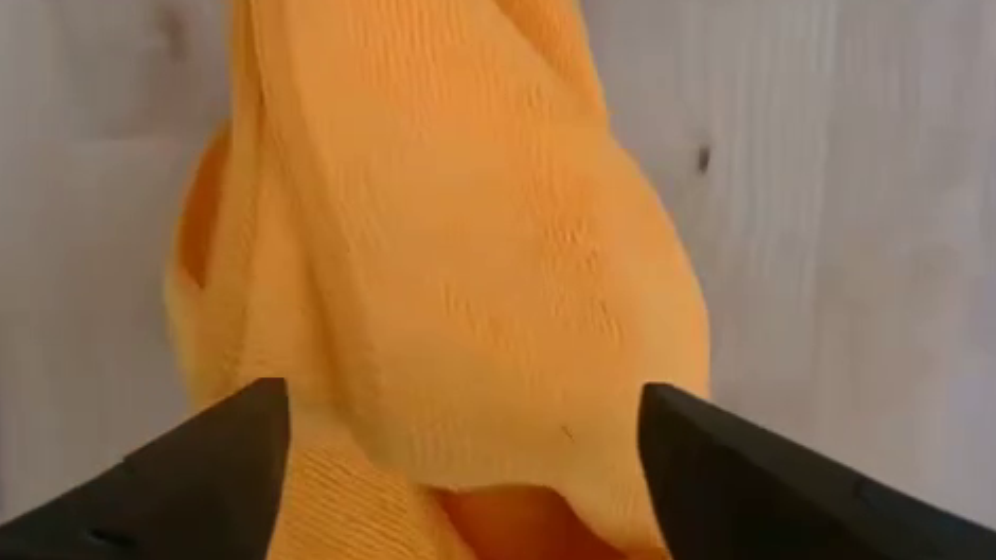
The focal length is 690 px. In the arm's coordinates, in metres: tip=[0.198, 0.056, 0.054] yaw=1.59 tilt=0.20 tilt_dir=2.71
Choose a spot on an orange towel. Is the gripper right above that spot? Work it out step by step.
Orange towel: pixel (446, 306)
Spot straight below the gripper: (471, 400)
Gap right in the image: about -0.004 m
Gap up in the image: about 0.015 m
Image right, in the arm's axes = (cos(yaw), sin(yaw)) = (cos(1.59), sin(1.59)) = (-0.019, 1.000)
Image up, in the arm's axes = (-sin(yaw), cos(yaw)) = (-1.000, -0.019)
Move = gap right * image right + gap up * image up = -0.004 * (-0.019, 1.000) + 0.015 * (-1.000, -0.019) = (-0.015, -0.004) m
Target = tip + move = (0.198, 0.056) + (-0.015, -0.004) = (0.183, 0.052) m
Distance to move = sqrt((-0.015)^2 + (-0.004)^2) = 0.016 m
Lined up (within 0.02 m)? 0.016 < 0.02, so yes
